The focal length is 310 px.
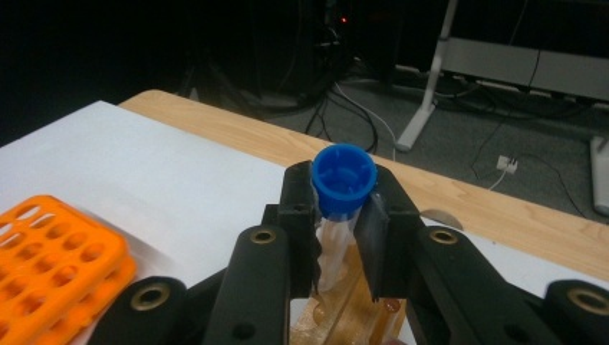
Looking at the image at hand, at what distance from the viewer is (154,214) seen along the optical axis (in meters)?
0.33

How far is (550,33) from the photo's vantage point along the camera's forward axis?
4.660ft

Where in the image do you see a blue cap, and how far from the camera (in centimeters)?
(343, 173), 8.7 centimeters

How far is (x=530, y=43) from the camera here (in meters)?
1.47

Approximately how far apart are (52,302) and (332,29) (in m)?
1.87

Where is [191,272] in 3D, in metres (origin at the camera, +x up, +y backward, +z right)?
(-0.089, -0.277, -0.100)

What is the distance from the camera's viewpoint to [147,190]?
0.36m

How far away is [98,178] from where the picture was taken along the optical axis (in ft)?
1.23

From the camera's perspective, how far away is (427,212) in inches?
13.81

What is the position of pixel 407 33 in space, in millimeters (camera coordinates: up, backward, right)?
(833, -1876, 623)

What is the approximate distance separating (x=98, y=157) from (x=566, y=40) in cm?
187.4

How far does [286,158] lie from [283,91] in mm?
1249

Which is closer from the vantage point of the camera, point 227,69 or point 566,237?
point 566,237

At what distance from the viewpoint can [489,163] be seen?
4.437ft

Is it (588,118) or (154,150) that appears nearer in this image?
(154,150)

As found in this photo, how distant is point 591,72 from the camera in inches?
48.21

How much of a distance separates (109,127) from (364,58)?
167.4cm

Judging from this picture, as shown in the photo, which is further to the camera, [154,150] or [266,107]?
[266,107]
